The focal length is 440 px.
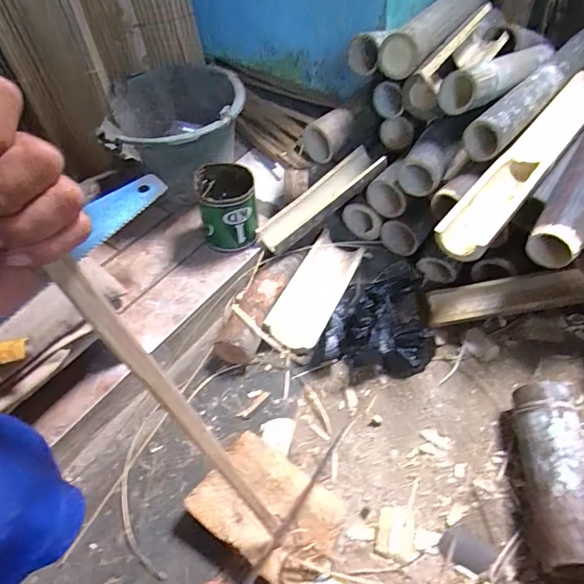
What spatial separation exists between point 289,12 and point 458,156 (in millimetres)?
868

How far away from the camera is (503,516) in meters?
0.522

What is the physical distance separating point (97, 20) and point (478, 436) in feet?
3.075

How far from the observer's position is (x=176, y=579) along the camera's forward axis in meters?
0.496

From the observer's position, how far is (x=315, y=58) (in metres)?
0.932

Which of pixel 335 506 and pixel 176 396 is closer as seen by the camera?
pixel 176 396

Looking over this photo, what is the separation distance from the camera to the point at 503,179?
628mm

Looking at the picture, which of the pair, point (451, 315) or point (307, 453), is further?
point (451, 315)

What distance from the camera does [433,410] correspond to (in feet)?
2.005

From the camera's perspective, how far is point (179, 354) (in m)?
0.671

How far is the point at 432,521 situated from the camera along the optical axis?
20.59 inches

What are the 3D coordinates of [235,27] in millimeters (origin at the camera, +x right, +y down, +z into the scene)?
(-169, -790, 1301)

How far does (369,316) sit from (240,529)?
1.064 ft

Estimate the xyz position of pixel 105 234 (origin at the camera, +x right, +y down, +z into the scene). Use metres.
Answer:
(-0.242, -0.075, 0.565)

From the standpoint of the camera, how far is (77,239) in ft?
0.770

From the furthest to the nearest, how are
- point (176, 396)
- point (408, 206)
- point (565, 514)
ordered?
point (408, 206) → point (565, 514) → point (176, 396)

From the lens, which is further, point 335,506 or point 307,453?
point 307,453

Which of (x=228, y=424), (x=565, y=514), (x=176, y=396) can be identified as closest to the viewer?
(x=176, y=396)

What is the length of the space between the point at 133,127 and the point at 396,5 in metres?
0.524

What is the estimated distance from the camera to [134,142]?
667 mm

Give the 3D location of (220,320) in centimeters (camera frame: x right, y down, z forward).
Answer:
(-11.8, 4.7, 72.3)

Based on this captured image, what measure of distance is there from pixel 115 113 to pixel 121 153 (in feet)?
0.369

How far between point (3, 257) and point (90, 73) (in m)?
0.633
